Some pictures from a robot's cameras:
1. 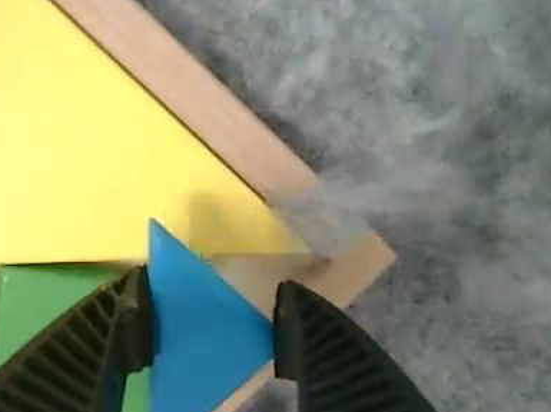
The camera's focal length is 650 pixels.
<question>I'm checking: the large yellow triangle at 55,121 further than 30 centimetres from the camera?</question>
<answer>No.</answer>
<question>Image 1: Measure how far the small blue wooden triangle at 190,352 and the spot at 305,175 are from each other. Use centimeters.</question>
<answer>4.1</answer>
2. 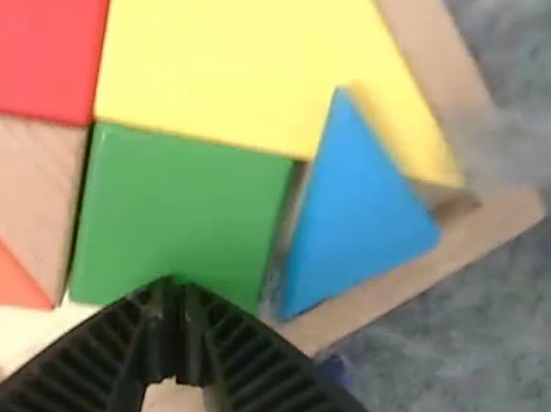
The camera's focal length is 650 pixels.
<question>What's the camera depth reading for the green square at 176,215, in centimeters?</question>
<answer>11.5</answer>
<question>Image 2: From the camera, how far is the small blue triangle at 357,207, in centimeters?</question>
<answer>11.6</answer>
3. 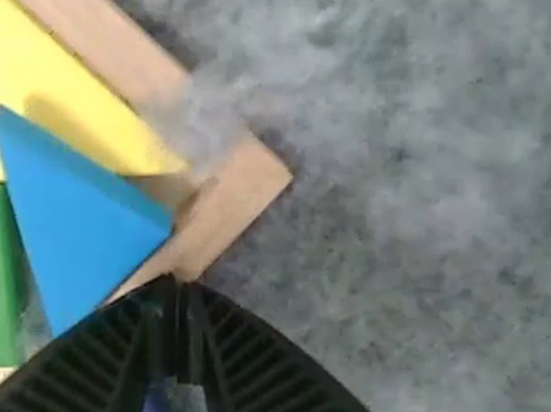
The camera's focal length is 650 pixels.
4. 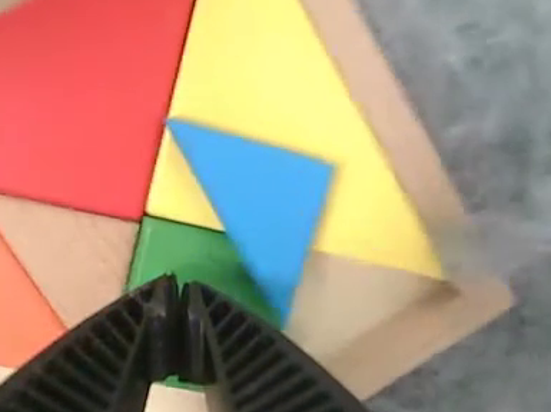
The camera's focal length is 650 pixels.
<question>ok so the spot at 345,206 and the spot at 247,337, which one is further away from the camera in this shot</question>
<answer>spot at 345,206</answer>
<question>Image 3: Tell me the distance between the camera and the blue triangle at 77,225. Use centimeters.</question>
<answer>10.8</answer>
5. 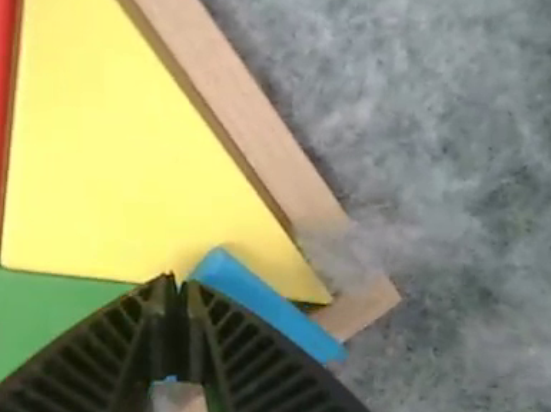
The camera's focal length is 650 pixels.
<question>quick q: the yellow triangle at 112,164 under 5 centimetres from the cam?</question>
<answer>No.</answer>
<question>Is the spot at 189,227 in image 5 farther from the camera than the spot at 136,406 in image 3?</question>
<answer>Yes.</answer>
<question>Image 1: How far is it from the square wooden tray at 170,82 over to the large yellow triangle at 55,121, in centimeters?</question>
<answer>2.3</answer>
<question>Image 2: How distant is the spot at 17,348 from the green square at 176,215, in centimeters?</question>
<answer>4.6</answer>
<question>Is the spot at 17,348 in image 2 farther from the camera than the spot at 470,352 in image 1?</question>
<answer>No.</answer>
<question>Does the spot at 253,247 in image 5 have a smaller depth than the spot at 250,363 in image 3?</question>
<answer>No.</answer>
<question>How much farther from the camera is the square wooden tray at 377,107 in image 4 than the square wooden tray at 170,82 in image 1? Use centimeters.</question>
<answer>2.3</answer>
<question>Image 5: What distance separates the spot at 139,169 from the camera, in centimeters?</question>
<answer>12.4</answer>
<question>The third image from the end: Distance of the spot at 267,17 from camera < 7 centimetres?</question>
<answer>No.</answer>
